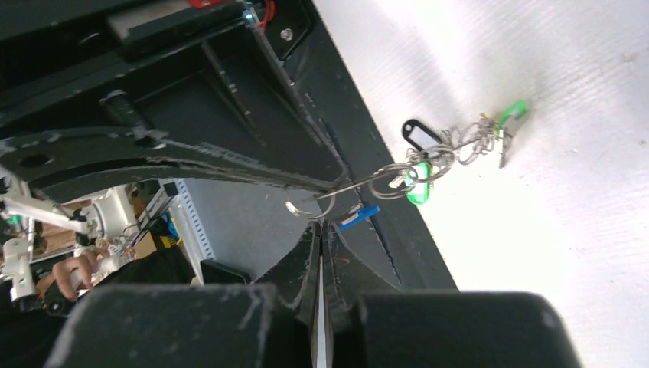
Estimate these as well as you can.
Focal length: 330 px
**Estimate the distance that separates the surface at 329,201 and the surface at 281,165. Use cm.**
27.4

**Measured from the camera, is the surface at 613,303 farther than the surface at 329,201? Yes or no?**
no

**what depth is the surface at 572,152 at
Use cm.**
24.2

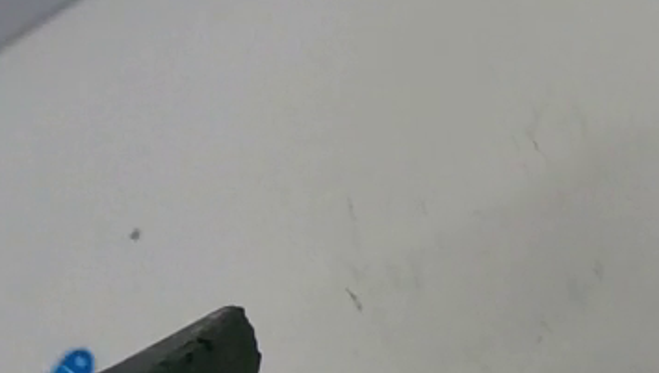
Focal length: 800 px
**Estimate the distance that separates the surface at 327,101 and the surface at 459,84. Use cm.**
7.0

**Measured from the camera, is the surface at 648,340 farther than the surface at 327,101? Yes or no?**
no

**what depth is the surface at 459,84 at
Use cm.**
36.0

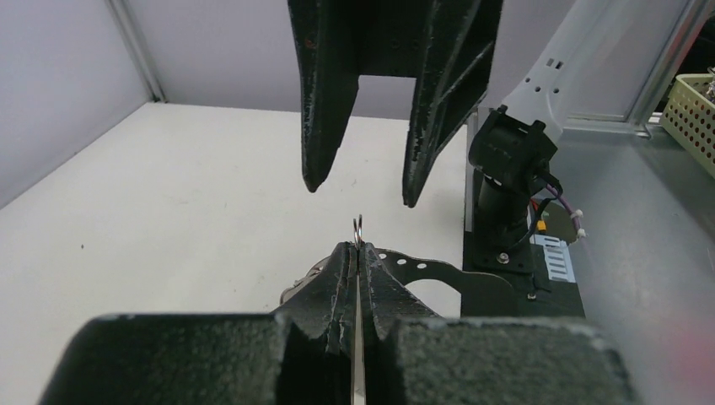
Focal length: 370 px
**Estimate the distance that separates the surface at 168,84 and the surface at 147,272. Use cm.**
54.4

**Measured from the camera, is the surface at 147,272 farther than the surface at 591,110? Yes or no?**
no

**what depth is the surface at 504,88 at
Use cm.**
67.6

